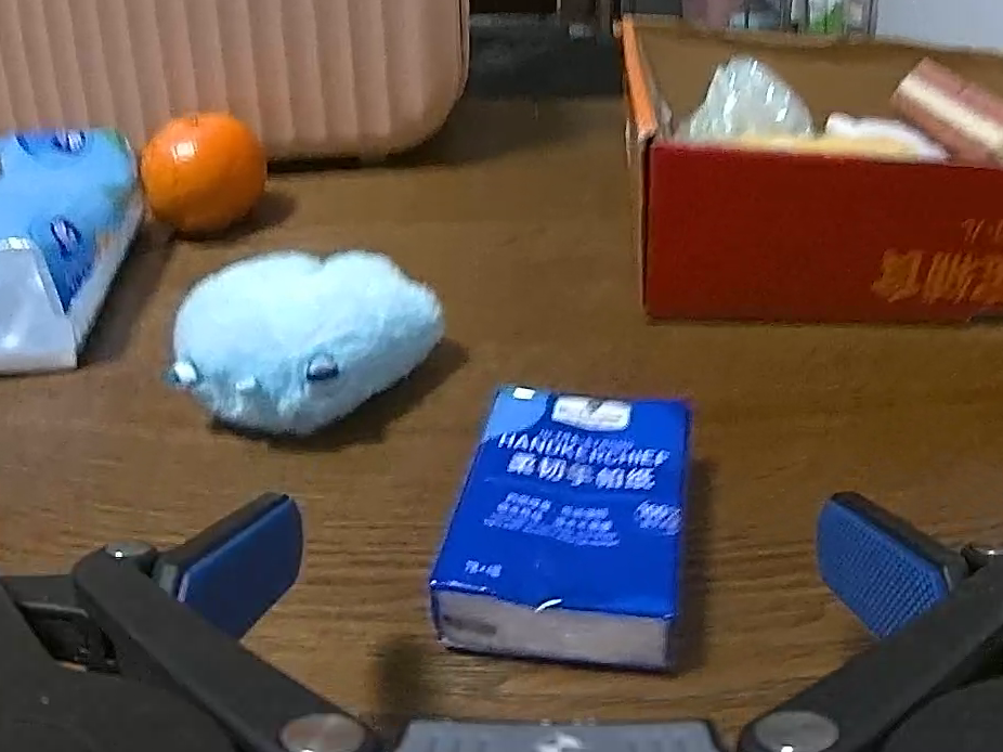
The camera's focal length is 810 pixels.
If the robot grabbed the small blue paper pack at 568,523 when it meant to grab the blue plush toy at 308,342, did it err to the right or left?
right
If this photo were flipped top-to-bottom, would the small blue paper pack at 568,523 be to the left or right of the blue plush toy at 308,342?
right
Cropping in from just one edge, from which edge, top or bottom, would the small blue paper pack at 568,523 survive longer than the blue plush toy at 308,342?
top
Starting at the middle of the photo, does the path to the red cardboard box at 958,240 head towards or away from the right border?
towards
